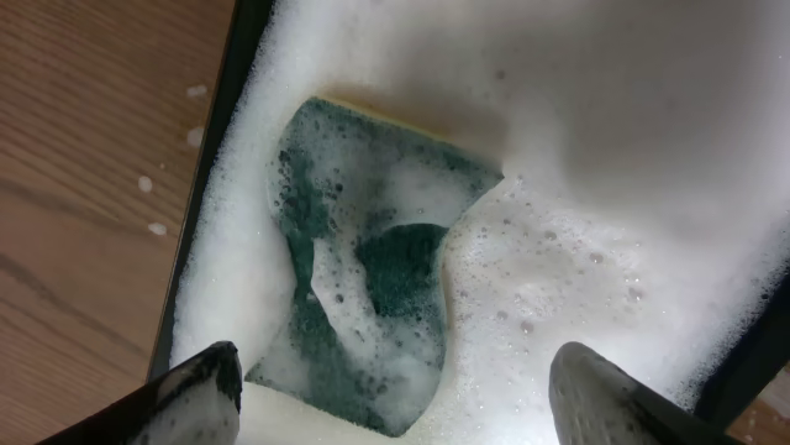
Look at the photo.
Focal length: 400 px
fingertips—the green sponge at [370, 284] distance (inches)? Return JSON.
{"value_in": 1.9}
